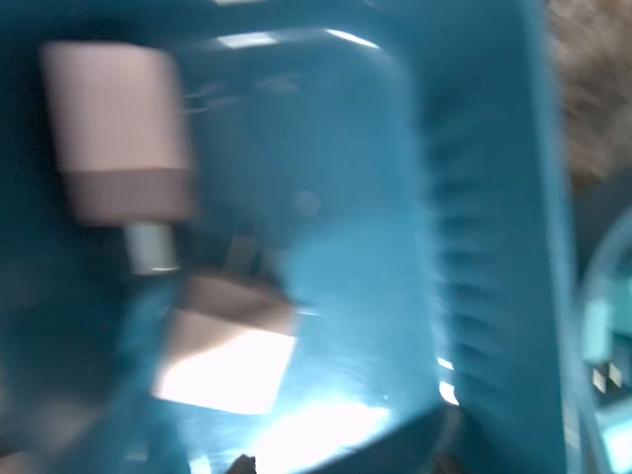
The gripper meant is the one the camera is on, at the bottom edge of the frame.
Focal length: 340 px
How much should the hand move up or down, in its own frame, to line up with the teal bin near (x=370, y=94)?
up by 8.7 cm
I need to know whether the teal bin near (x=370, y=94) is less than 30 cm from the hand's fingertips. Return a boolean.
true
